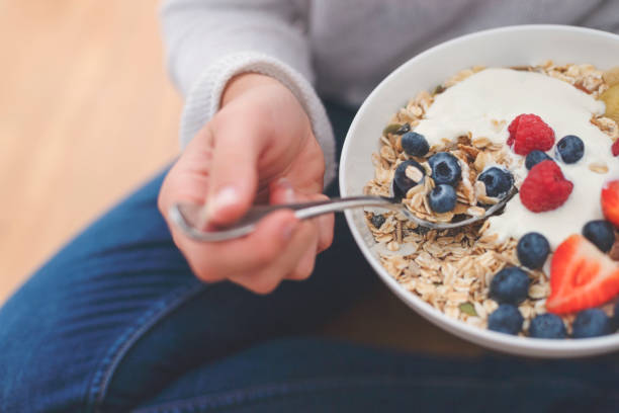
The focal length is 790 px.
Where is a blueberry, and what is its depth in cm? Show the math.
Position in the image: (591, 324)
Endpoints: (571, 327), (612, 321)
Apparent size = sqrt((612 - 571)**2 + (327 - 321)**2) = 41 px
Physical size ~ 1.8 cm
Distance from the camera = focal length * physical size / apparent size = 790 * 1.8 / 41 = 34.7 cm
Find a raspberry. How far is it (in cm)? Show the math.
Position in the image: (545, 187)
Endpoints: (526, 207), (560, 169)
Apparent size = sqrt((560 - 526)**2 + (207 - 169)**2) = 51 px
Physical size ~ 2.3 cm
Distance from the camera = focal length * physical size / apparent size = 790 * 2.3 / 51 = 35.6 cm
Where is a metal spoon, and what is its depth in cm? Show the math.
Position in the image: (306, 211)
Endpoints: (173, 220), (516, 192)
Apparent size = sqrt((516 - 173)**2 + (220 - 192)**2) = 344 px
Physical size ~ 15.2 cm
Distance from the camera = focal length * physical size / apparent size = 790 * 15.2 / 344 = 34.9 cm
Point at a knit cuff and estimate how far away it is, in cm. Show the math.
Position in the image: (265, 66)
Endpoints: (194, 84), (328, 118)
Apparent size = sqrt((328 - 194)**2 + (118 - 84)**2) = 138 px
Physical size ~ 7.9 cm
Distance from the camera = focal length * physical size / apparent size = 790 * 7.9 / 138 = 45.2 cm
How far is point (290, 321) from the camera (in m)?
0.56
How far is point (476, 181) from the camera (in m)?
0.38
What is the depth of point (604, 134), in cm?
37.8
